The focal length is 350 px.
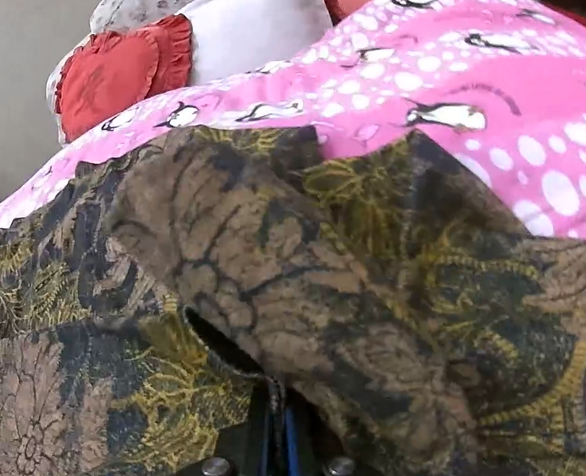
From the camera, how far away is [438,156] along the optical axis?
0.134 meters

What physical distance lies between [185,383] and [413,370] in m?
0.094

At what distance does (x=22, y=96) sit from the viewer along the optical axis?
1.014 metres

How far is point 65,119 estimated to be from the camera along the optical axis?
2.344 feet

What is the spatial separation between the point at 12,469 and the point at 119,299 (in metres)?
0.143

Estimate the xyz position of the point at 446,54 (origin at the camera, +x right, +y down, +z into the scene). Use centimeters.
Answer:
(11.0, -13.8, 21.0)

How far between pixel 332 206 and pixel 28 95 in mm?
1497

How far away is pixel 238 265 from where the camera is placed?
0.305 ft

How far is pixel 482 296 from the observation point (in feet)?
0.358

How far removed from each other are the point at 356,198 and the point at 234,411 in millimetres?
99

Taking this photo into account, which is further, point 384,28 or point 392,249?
point 384,28

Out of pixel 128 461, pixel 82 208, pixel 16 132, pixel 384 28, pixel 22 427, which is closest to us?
pixel 128 461

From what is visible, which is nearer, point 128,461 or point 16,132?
point 128,461

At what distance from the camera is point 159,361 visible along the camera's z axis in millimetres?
140

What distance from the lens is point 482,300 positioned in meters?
0.108

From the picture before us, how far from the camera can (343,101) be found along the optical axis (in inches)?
9.07

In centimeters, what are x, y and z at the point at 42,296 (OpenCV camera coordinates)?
(-17.3, 3.2, 19.4)

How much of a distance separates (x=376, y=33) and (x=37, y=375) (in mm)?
401

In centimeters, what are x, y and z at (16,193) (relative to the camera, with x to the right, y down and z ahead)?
(-37.3, -8.3, 36.6)

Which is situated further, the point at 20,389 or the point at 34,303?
the point at 34,303

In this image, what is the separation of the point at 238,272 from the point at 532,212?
5.16 inches

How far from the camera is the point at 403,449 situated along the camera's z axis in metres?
0.081

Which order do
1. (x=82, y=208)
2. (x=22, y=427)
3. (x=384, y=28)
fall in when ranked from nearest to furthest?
(x=22, y=427), (x=82, y=208), (x=384, y=28)
